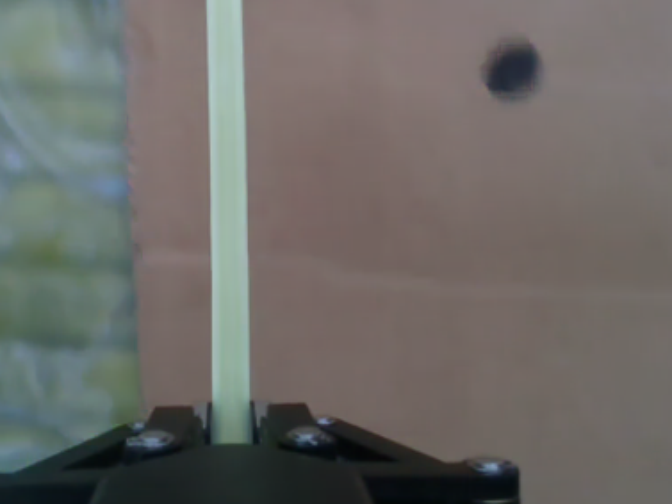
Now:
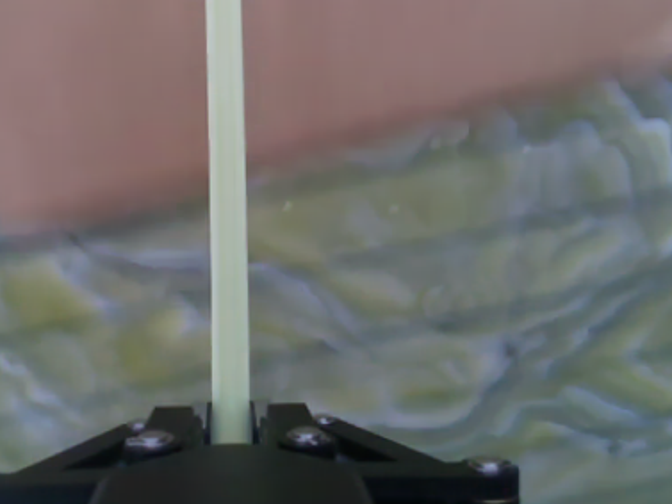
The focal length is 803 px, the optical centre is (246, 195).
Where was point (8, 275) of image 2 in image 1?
[3, 447]
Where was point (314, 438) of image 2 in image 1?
on the gripper
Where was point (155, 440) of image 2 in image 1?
on the gripper
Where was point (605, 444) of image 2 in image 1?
out of view
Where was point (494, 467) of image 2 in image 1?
on the gripper
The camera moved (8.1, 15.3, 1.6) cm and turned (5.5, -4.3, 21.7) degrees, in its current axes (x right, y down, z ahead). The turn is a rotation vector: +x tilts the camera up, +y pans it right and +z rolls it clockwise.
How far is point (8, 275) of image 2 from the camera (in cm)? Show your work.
Same point in image 1: (3, 447)
Lens distortion: small
Without the rotation = (3, 447) rotated by (-5.5, 4.3, -21.7) degrees = (185, 592)
Shift in y = 592 - 275 = 317 px
Pixels from centre = 592 - 195 = 397 px
Depth = (focal length · move down - pixels from centre · move ahead) / shift = (803 · 15.3 - 397 · 1.6) / 317 = (12285.9 - 635.2) / 317 = 11650.7 / 317 = 36.8 cm
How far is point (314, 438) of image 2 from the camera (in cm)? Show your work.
Same point in image 1: it moves with the camera, so can't triangulate
Estimated depth ≈ 14.4 cm
